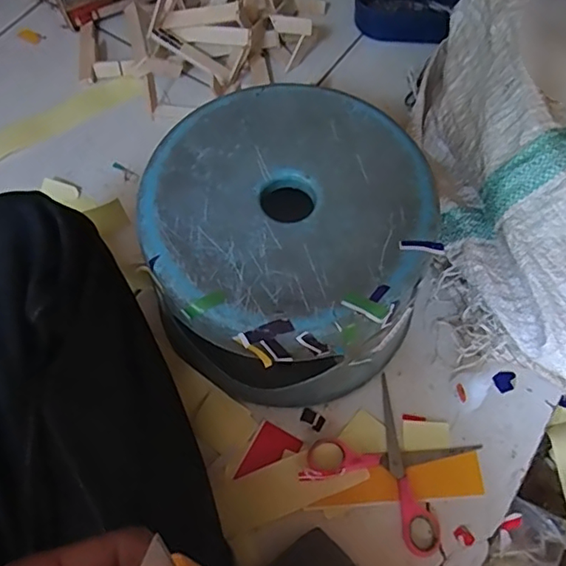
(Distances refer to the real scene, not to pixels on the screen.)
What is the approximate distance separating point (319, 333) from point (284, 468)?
0.566 feet

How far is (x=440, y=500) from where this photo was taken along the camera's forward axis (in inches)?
18.47

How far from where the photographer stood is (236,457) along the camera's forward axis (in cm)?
48.3

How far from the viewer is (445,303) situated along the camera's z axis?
1.789 feet

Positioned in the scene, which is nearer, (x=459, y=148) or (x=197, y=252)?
(x=197, y=252)

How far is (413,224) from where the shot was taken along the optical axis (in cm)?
39.6

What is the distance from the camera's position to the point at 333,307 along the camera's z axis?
370 mm

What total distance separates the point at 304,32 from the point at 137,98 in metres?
0.213

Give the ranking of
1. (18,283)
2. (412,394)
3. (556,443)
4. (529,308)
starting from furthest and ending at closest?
(556,443) → (412,394) → (529,308) → (18,283)

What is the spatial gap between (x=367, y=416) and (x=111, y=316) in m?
0.247

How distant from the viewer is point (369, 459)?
47.9cm

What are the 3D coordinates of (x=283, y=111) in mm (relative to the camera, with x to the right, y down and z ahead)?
(0, -140, 446)

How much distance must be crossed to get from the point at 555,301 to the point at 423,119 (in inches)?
8.93

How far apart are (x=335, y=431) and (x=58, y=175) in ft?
1.374

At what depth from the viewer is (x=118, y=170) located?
0.614m

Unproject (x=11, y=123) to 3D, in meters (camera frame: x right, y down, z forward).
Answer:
(-0.324, -0.191, 0.647)

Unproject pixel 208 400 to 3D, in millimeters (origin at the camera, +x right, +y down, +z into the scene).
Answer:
(-70, 109, 503)

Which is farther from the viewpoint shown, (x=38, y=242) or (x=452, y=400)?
(x=452, y=400)

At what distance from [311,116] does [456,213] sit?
163 mm

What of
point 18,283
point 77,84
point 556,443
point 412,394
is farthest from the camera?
point 77,84

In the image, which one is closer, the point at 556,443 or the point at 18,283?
the point at 18,283

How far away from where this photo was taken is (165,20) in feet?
2.133

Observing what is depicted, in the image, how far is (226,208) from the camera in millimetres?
410
